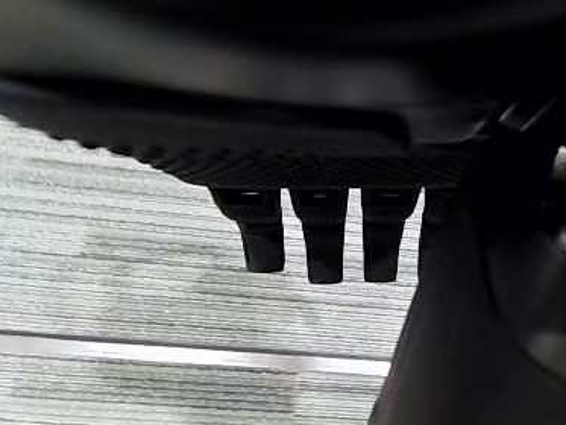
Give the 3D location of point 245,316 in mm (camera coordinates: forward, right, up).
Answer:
(631, -49, -140)

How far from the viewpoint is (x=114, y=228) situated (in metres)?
0.668

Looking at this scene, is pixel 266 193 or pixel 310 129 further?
pixel 266 193

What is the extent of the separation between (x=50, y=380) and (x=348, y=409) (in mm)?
381

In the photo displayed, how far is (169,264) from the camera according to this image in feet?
2.154

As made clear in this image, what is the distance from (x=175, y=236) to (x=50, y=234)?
162 millimetres

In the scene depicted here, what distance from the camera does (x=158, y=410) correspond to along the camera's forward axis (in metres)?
0.617

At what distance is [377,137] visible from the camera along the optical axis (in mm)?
68

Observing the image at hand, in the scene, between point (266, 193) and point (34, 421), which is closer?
point (266, 193)

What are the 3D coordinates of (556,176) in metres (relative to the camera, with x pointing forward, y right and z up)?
(0.062, 0.040, 0.005)

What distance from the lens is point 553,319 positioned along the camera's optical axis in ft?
0.196

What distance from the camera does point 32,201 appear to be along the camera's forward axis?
68.9 cm

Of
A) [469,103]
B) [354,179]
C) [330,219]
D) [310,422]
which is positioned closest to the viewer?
[469,103]

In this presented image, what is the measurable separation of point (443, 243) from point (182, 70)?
0.050 m

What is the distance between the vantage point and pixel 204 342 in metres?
0.631

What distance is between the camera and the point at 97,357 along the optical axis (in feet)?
2.116

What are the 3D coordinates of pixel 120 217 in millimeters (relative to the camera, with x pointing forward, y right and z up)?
(669, -211, -9)

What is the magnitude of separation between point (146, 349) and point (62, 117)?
0.618 m

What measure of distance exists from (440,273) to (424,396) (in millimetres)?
23

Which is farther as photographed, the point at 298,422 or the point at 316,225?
the point at 298,422

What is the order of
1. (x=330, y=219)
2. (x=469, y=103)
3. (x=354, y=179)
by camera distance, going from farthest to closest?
(x=330, y=219) → (x=354, y=179) → (x=469, y=103)

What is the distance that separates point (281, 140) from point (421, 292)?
0.133 ft

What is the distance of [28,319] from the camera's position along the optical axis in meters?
0.670
